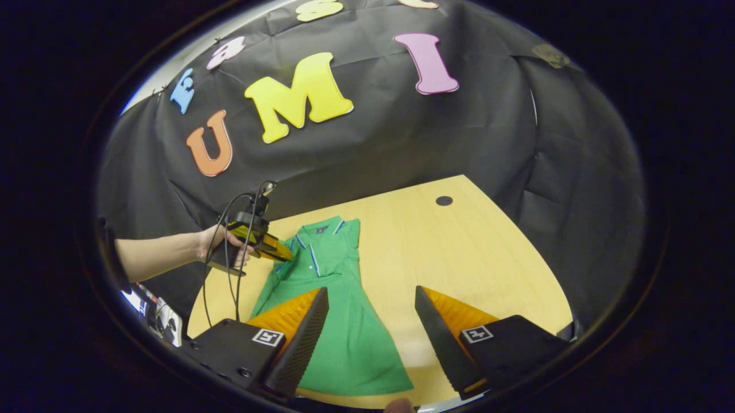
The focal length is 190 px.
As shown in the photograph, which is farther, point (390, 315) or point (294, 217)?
point (294, 217)

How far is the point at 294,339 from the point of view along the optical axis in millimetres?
69

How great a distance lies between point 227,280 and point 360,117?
2.566 feet

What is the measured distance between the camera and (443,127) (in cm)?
53.4

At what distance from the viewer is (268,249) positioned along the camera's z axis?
0.39 meters

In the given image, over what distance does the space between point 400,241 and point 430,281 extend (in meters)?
0.15

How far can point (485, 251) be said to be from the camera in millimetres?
351

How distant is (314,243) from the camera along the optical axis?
0.54 meters

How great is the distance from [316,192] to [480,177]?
26.25 inches

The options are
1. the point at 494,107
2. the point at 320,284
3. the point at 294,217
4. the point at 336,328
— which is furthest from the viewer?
the point at 294,217

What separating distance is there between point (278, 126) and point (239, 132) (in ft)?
0.61

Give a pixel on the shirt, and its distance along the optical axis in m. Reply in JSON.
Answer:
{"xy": [344, 332], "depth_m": 0.275}

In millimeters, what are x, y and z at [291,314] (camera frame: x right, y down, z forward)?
(-50, 77, 96)

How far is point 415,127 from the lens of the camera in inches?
21.28

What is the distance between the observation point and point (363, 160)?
0.62 meters

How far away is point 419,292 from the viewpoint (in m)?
0.13

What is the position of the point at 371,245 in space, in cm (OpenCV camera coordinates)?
(0.9, 10.1, 48.2)
